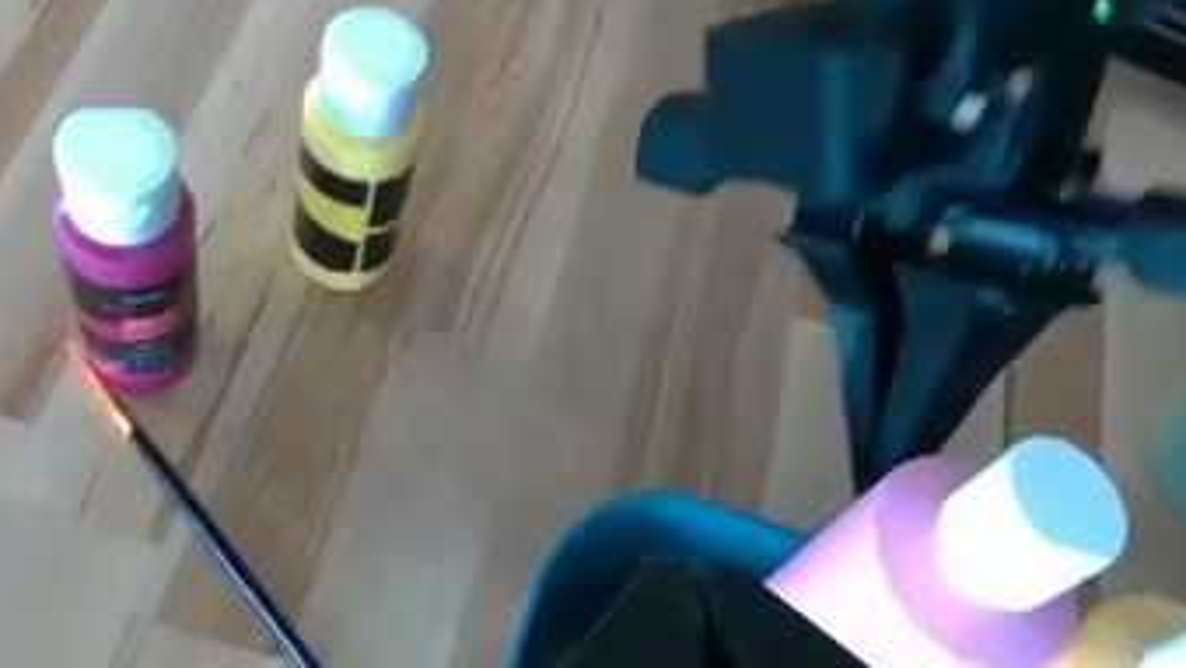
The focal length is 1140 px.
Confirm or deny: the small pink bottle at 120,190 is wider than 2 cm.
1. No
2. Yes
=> 2.
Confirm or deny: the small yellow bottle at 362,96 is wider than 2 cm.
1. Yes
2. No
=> 1.
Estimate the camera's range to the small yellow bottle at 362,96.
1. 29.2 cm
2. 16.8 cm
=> 1.
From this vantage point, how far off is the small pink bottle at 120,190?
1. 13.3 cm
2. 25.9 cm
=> 2.
